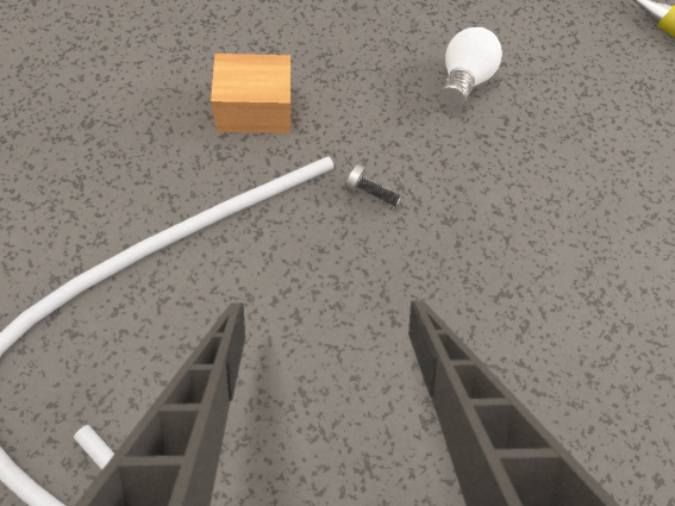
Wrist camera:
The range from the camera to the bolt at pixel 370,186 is 8.5 inches.
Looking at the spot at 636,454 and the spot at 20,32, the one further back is the spot at 20,32.
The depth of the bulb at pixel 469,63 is 9.1 inches.
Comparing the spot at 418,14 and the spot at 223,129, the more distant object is the spot at 418,14.
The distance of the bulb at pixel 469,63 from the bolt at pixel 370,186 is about 2.8 inches.
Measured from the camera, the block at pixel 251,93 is 8.5 inches away.
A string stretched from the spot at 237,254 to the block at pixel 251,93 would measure 2.6 inches.
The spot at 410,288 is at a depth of 8.1 inches.
